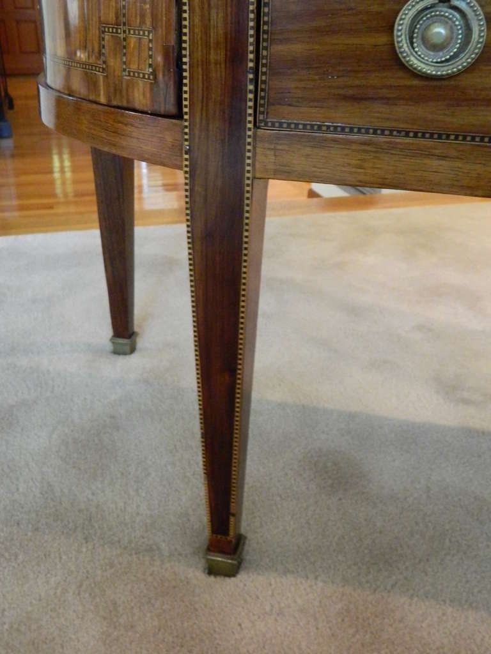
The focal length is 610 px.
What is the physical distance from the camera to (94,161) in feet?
3.02

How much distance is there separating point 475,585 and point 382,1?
59 centimetres

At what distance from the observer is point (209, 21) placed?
1.36ft

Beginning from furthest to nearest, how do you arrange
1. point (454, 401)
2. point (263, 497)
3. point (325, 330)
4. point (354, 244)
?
point (354, 244) > point (325, 330) > point (454, 401) > point (263, 497)

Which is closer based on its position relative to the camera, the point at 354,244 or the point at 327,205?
the point at 354,244

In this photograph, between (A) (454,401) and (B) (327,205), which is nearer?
(A) (454,401)

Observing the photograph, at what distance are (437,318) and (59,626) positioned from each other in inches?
35.5

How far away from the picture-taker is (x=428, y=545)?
2.36 feet

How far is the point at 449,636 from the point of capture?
61cm

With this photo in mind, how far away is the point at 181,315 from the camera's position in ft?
3.99

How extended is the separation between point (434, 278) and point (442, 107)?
3.47 feet

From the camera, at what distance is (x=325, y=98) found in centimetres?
42

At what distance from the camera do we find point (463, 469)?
0.84m

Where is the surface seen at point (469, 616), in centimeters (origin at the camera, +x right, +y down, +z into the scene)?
(23, 30, 63)

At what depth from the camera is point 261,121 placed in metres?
0.44

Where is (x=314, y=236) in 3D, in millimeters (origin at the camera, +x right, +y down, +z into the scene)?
(185, -242, 1644)

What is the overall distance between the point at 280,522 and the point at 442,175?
0.48m

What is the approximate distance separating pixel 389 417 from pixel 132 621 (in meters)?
0.49

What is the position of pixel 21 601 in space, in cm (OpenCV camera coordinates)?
(-23, 29, 64)

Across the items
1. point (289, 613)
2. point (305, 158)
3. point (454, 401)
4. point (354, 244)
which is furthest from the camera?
point (354, 244)

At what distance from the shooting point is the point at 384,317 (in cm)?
123

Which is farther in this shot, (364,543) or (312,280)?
(312,280)

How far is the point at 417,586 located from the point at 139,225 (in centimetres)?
130
